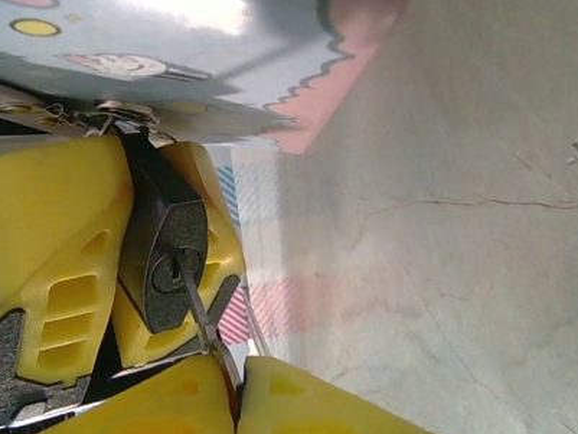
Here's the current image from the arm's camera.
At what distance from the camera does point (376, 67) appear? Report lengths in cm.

approx. 19.8cm

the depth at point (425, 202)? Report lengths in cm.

approx. 17.9cm

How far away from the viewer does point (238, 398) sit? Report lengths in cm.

approx. 7.7cm

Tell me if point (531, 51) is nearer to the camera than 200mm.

yes

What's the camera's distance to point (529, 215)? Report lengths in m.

approx. 0.130m

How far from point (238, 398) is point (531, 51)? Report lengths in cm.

approx. 9.0cm

